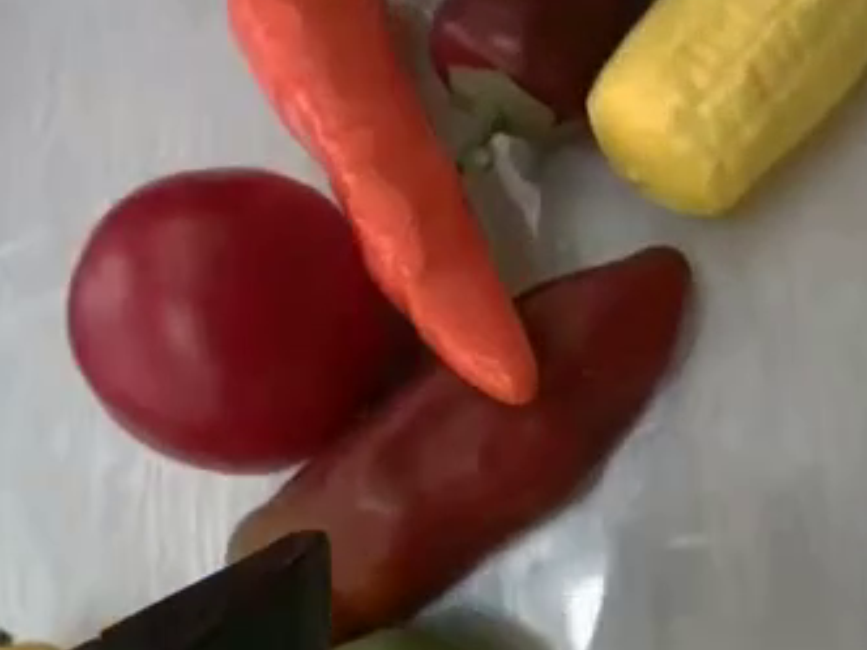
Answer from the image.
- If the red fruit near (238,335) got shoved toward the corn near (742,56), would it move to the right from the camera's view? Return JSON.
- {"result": "yes"}
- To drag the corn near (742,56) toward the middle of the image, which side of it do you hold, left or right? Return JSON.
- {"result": "left"}
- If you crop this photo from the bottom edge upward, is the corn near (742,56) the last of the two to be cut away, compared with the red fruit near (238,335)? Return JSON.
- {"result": "yes"}
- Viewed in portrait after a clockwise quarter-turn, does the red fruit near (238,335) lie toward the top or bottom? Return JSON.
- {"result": "top"}
